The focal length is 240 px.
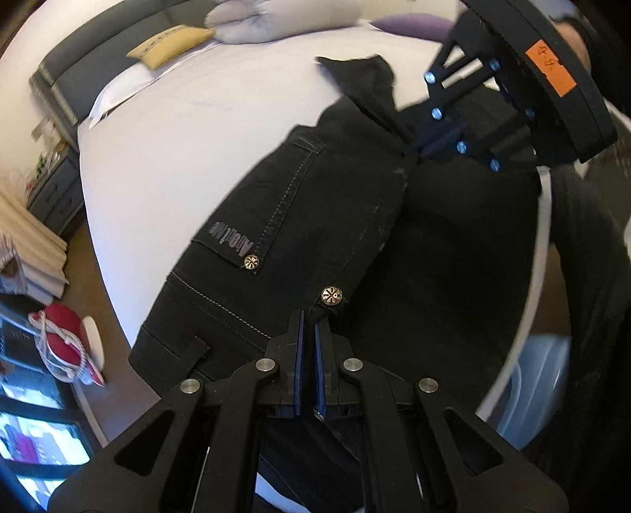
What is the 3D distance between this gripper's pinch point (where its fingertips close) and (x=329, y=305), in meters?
0.015

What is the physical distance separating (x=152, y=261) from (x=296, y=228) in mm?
178

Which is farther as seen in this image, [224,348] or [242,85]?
[242,85]

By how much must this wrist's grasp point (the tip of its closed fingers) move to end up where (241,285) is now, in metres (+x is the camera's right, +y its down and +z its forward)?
(-0.043, -0.018, 0.019)

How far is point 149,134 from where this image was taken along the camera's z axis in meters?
0.391

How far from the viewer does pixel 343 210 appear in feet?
0.545

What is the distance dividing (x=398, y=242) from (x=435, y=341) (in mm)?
81

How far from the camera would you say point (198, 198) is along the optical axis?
0.260 meters

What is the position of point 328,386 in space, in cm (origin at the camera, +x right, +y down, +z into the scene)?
(0.6, 4.1, 7.1)

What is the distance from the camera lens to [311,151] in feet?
0.644

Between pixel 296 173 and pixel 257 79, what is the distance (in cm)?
44.9

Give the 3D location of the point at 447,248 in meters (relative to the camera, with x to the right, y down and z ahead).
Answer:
(0.111, -0.009, 0.177)

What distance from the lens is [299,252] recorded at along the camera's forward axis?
0.155m

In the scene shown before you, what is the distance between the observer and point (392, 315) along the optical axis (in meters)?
0.162

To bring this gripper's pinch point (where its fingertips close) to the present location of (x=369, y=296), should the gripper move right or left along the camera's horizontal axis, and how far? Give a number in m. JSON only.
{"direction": "right", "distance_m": 0.042}

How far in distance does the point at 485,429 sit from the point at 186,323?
0.168 m

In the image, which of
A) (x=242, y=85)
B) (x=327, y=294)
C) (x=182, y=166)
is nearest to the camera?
(x=327, y=294)

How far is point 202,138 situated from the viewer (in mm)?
331

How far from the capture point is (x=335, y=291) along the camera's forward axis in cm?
13.9

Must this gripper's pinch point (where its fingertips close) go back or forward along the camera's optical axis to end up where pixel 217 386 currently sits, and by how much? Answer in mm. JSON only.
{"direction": "back", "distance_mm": 60}

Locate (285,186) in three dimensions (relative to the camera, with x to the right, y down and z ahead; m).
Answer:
(-0.019, -0.055, 0.179)

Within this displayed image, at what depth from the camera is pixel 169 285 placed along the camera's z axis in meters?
0.159

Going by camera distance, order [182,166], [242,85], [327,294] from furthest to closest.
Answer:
[242,85], [182,166], [327,294]

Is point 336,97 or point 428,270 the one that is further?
point 336,97

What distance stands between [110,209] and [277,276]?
34.3 centimetres

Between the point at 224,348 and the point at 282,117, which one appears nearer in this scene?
the point at 224,348

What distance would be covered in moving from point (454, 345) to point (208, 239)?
0.642 ft
